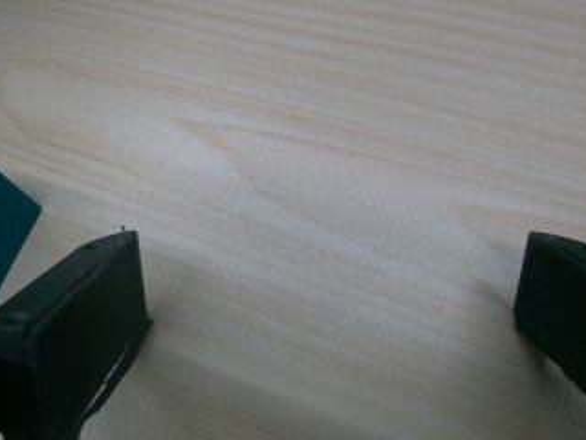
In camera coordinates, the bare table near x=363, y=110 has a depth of 12.8 cm.
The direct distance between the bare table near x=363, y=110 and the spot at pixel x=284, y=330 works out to 7.4 cm.
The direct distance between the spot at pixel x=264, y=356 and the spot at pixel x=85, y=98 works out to 10.3 cm.
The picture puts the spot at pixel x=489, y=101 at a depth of 12.9 cm.
